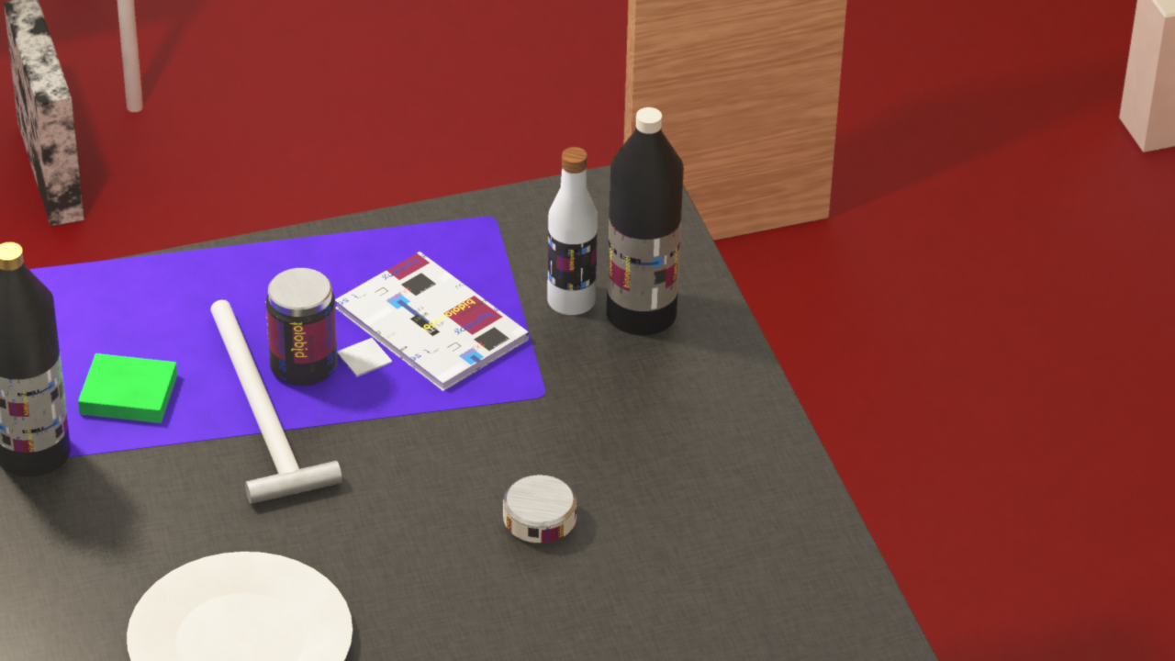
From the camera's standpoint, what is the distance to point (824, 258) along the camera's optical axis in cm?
571.9

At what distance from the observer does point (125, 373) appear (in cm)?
413.3

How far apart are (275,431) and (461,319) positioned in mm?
304

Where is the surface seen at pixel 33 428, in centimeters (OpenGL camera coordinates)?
(-64.3, -11.4, -397.8)

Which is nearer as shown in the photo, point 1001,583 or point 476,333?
point 476,333

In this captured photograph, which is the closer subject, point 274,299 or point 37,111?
point 274,299

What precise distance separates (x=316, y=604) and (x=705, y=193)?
6.372 feet

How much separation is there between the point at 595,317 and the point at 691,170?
1396 millimetres

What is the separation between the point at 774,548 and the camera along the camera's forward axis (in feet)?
13.005

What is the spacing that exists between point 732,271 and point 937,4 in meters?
0.854

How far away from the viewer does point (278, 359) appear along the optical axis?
13.555 ft

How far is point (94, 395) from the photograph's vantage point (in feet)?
13.462

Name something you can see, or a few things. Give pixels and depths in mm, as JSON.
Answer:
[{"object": "tile", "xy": [363, 357], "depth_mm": 4190}, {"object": "bottle", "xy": [29, 373], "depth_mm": 3922}]

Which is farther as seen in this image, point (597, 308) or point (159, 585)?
point (597, 308)

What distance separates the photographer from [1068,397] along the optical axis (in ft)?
17.962

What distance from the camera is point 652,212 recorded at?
410.5 centimetres

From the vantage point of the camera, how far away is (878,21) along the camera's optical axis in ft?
20.392

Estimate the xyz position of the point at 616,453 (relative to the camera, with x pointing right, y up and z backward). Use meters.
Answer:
(0.034, -0.147, -4.077)
